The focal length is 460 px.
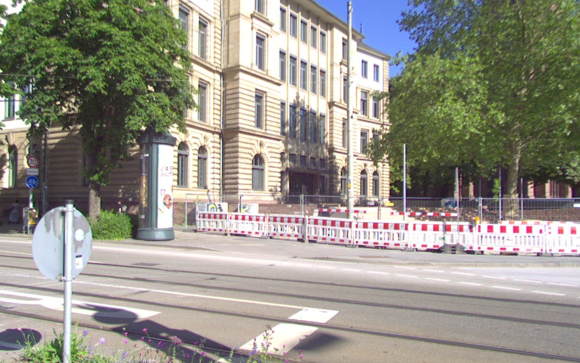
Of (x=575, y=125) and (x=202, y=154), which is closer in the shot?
(x=575, y=125)

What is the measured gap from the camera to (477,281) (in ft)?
33.6

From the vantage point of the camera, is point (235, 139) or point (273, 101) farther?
point (273, 101)

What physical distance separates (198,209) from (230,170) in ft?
23.9

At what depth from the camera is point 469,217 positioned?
133 feet

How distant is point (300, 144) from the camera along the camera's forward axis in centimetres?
4228

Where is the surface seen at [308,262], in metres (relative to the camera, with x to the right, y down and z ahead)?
(0.51, 2.24, 13.11)

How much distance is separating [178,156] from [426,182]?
187 feet

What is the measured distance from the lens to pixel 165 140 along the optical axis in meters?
19.0

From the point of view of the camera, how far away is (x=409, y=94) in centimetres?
3278

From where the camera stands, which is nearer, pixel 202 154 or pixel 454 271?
pixel 454 271

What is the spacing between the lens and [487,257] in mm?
15717

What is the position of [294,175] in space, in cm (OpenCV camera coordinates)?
(30, -58, 4202)

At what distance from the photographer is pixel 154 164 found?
61.7 ft

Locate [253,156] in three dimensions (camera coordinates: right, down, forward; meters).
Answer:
(-2.83, -1.90, 35.21)

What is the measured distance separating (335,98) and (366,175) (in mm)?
12108

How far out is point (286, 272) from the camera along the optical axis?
418 inches

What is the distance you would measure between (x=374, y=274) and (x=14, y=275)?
7.79m

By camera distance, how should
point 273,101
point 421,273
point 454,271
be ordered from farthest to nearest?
1. point 273,101
2. point 454,271
3. point 421,273

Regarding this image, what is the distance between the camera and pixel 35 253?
13460mm

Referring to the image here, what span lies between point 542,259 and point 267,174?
23805 millimetres

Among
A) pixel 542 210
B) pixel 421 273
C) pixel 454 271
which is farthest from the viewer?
pixel 542 210

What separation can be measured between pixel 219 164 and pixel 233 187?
212 centimetres
